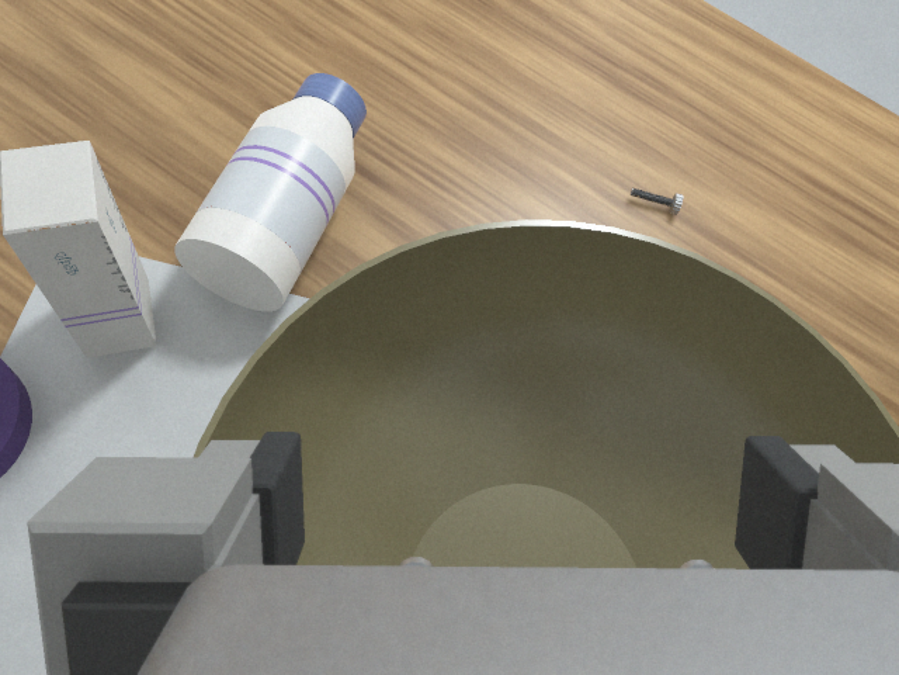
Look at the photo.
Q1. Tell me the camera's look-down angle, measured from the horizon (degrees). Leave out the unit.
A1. 64

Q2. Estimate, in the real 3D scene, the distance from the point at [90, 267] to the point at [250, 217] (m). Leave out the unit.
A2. 0.06

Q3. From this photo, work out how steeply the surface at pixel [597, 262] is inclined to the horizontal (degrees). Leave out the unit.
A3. 77

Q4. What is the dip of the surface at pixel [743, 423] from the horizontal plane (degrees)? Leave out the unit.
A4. 53

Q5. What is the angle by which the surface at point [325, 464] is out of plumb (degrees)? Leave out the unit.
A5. 46

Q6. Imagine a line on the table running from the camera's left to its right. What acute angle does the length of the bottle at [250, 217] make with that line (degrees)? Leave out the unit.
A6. 69

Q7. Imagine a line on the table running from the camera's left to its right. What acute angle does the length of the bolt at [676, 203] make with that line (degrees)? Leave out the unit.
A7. 15

